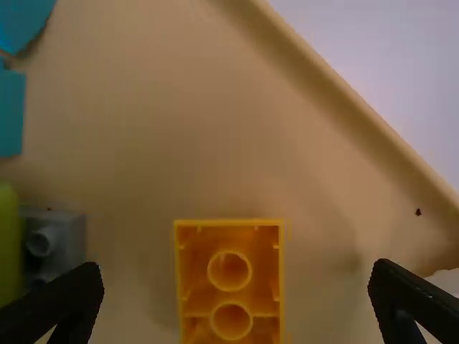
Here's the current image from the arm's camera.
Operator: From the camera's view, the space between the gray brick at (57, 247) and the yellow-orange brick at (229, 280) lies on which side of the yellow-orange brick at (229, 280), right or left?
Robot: Left.
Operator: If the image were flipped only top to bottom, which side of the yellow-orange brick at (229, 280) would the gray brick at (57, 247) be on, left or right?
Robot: Left.
